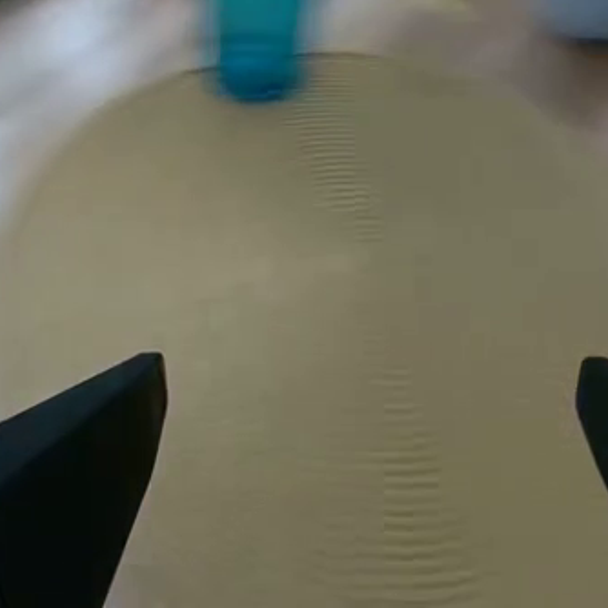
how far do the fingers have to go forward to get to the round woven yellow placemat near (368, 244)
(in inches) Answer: 8.0 inches
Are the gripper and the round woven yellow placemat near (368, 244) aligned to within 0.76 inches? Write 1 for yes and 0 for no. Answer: 0
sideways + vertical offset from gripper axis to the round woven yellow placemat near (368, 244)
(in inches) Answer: right 0.4 inches, then down 1.2 inches
